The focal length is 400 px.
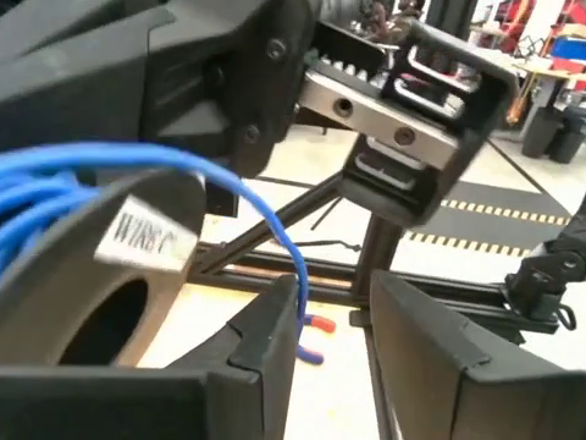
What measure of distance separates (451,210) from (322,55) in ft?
8.209

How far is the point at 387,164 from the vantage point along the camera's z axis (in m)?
0.132

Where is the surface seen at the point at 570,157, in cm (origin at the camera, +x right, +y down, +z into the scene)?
(261.0, -59.1, 366.0)

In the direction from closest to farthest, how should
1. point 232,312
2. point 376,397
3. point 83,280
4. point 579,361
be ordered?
point 83,280 < point 376,397 < point 232,312 < point 579,361

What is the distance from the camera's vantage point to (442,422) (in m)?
0.063

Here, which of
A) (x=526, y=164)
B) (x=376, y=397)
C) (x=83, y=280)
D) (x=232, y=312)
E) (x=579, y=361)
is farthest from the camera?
(x=526, y=164)

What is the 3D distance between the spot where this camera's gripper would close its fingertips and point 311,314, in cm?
41.9

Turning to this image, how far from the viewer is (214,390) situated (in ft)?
0.111

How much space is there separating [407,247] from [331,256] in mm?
1460

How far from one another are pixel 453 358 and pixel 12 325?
0.207ft

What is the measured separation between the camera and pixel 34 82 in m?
0.065

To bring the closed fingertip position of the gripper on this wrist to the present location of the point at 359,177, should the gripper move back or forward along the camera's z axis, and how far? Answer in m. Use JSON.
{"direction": "forward", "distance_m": 0.028}

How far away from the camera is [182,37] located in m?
0.087

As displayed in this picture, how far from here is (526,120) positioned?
12.837ft

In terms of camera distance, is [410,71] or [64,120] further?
[410,71]

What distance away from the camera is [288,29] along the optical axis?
104 mm

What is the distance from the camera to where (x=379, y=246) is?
1.598 feet

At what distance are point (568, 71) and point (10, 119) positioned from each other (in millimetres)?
4622

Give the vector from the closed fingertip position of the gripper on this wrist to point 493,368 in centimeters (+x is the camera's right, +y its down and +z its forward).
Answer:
(1.8, 0.2, -5.2)

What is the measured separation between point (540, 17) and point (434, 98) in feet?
17.798

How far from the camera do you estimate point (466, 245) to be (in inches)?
82.10

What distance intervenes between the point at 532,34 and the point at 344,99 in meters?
5.380

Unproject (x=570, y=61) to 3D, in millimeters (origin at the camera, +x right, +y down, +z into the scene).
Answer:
(2604, -1482, 3654)

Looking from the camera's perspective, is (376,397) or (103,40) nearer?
(103,40)

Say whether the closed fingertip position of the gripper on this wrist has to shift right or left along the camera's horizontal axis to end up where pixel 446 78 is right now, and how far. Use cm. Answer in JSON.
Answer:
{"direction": "right", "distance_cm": 3.2}

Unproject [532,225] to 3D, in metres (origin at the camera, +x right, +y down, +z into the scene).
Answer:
(1.493, 0.034, 2.429)

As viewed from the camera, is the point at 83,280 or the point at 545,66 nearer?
the point at 83,280
